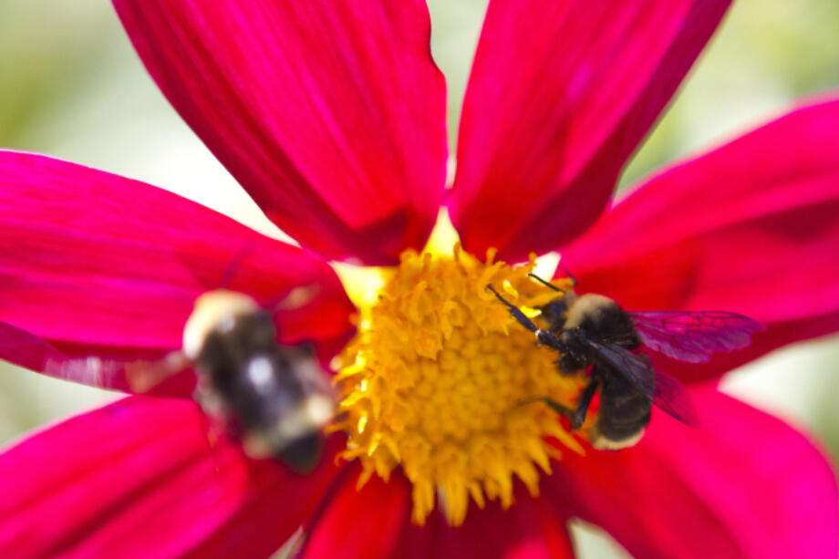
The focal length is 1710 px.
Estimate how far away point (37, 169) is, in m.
0.12
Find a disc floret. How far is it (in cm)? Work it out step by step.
Position in the image: (450, 379)
Opposite edges: (416, 252), (483, 504)
Apparent size = sqrt((483 - 416)^2 + (504 - 252)^2) = 261 px
Physical size ≈ 2.1 cm
Distance from the camera = focal length * physical size / apparent size = 1710 * 2.1 / 261 = 13.8 cm
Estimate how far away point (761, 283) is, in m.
0.14
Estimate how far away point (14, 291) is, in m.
0.12
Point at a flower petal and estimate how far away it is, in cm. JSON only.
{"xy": [807, 223], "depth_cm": 13.4}
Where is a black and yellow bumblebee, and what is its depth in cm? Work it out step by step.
Position in the image: (625, 366)
Opposite edges: (509, 312), (746, 346)
Apparent size = sqrt((746 - 509)^2 + (346 - 312)^2) = 239 px
Physical size ≈ 1.9 cm
Distance from the camera = focal length * physical size / apparent size = 1710 * 1.9 / 239 = 13.6 cm
